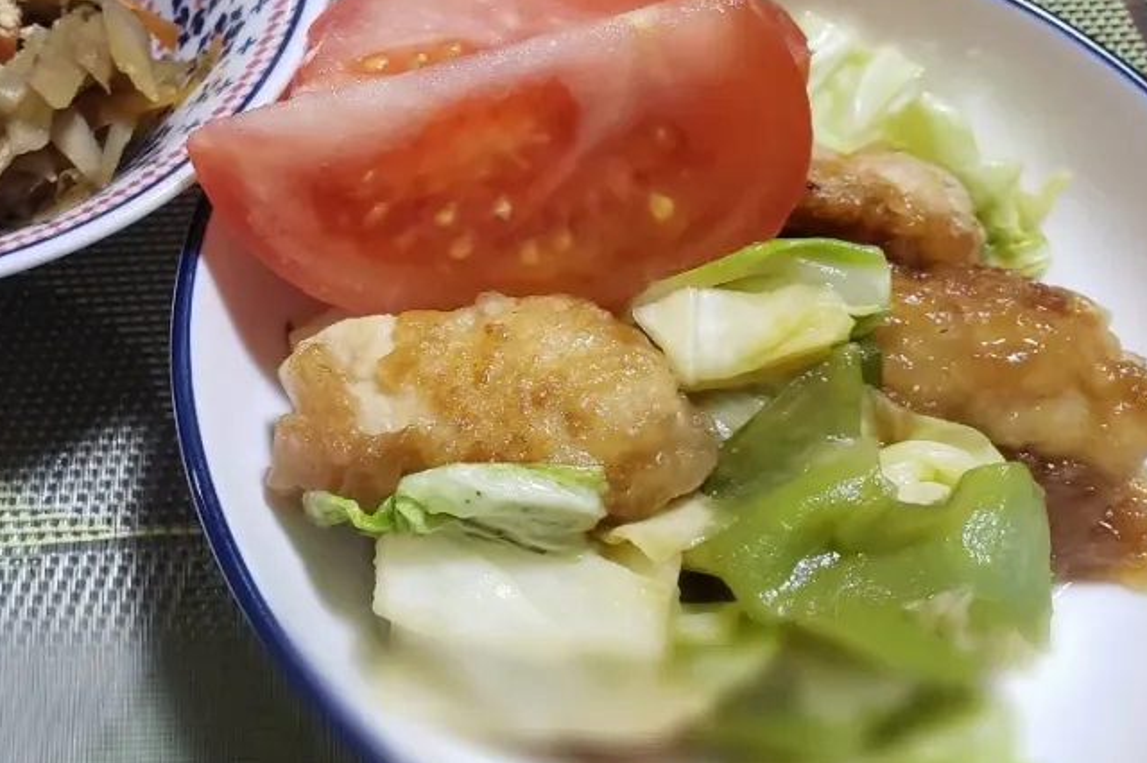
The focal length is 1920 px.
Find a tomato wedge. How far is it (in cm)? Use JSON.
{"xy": [527, 160], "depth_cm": 24.0}
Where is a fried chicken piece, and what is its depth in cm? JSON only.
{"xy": [488, 403], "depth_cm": 22.6}
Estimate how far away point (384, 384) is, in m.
0.23
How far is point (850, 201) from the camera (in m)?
0.25
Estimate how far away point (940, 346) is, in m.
0.24
